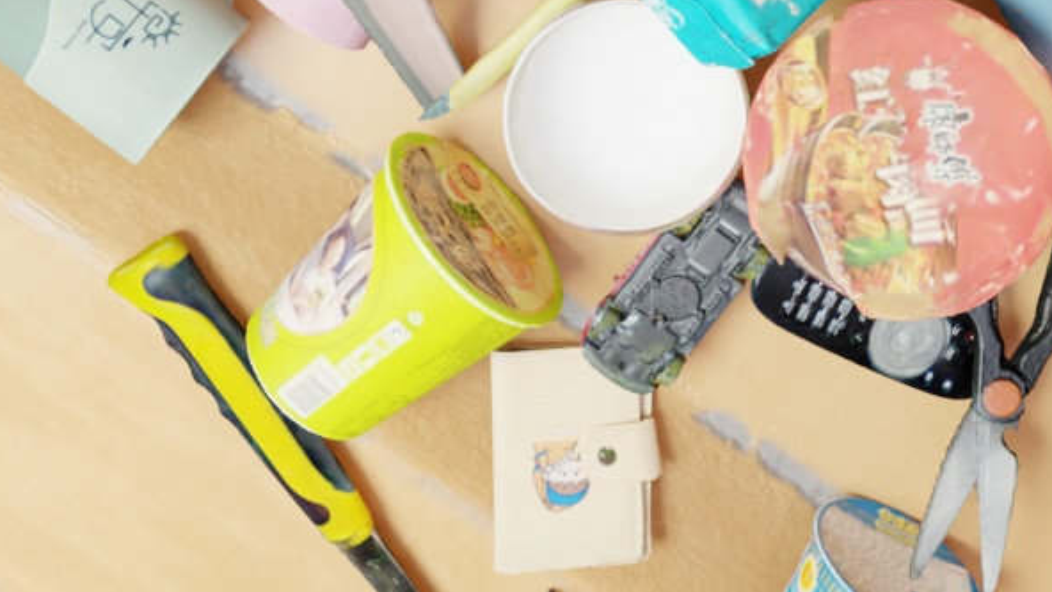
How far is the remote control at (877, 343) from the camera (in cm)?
81.8
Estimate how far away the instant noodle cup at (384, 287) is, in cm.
77.4
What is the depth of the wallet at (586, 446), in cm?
82.8
